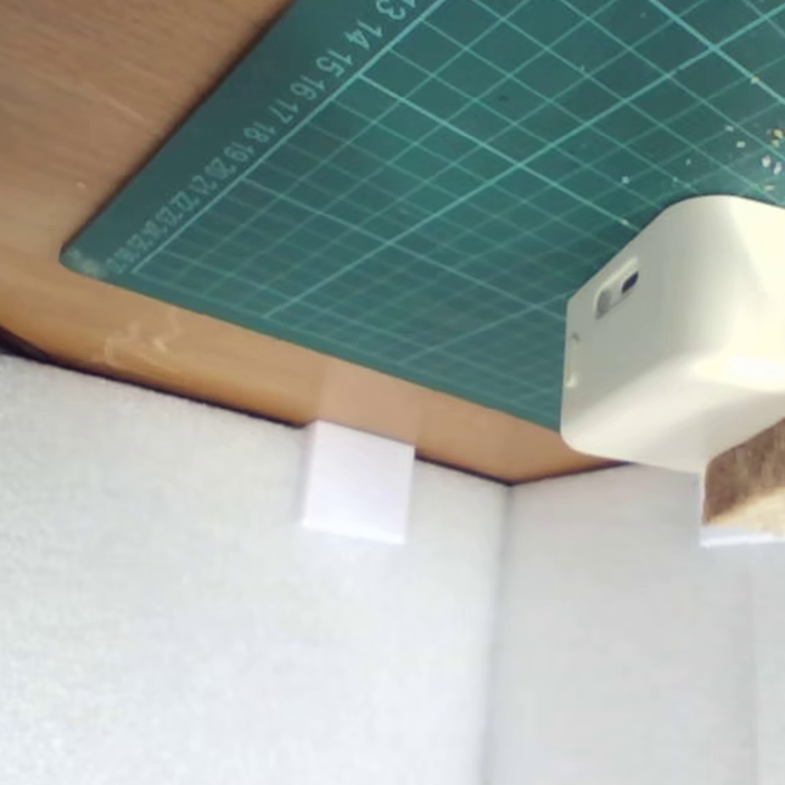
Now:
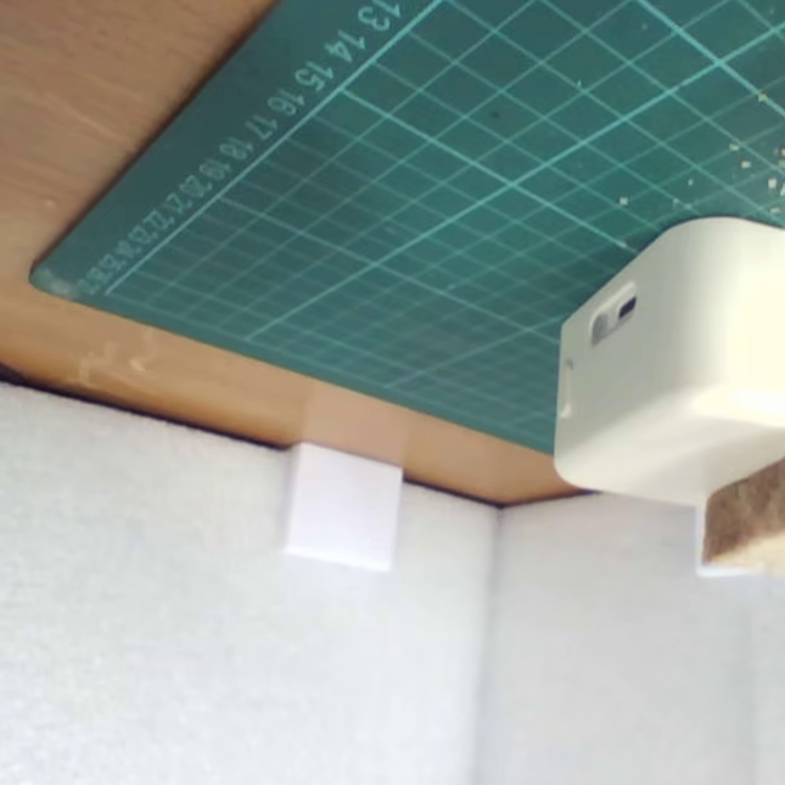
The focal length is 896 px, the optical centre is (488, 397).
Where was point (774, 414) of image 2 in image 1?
[768, 380]
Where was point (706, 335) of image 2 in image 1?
[703, 306]
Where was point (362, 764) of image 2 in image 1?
[377, 728]
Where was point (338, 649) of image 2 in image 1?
[354, 617]
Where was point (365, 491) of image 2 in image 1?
[379, 467]
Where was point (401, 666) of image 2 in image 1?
[414, 634]
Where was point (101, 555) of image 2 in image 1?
[127, 526]
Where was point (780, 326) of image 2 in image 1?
[774, 297]
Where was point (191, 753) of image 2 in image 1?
[214, 715]
